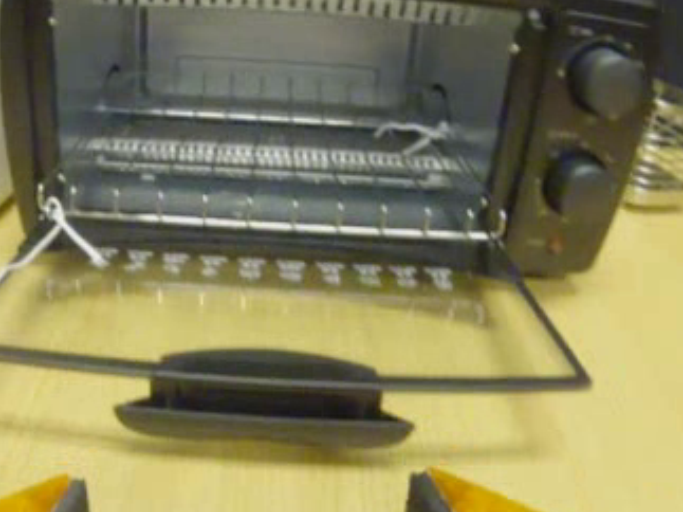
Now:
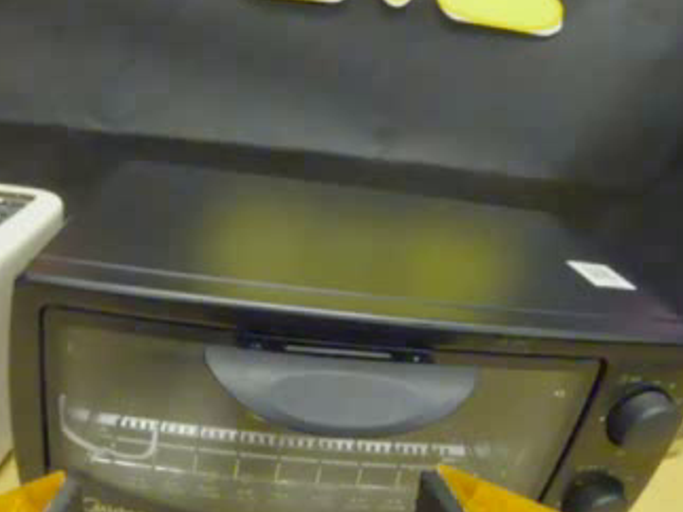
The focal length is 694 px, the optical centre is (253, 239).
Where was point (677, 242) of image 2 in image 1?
[669, 42]
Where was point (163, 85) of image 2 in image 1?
out of view
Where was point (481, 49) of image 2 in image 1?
out of view
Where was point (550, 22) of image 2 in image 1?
out of view
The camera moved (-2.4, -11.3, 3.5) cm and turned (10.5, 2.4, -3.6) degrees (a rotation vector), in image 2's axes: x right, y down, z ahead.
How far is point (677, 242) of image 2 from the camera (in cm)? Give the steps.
Same point in image 1: (669, 42)
Lens distortion: too large to triangulate
Depth by eye ≈ 73.3 cm
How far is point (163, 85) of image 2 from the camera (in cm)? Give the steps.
Same point in image 1: out of view, so can't triangulate
Depth by eye ≈ 69.0 cm
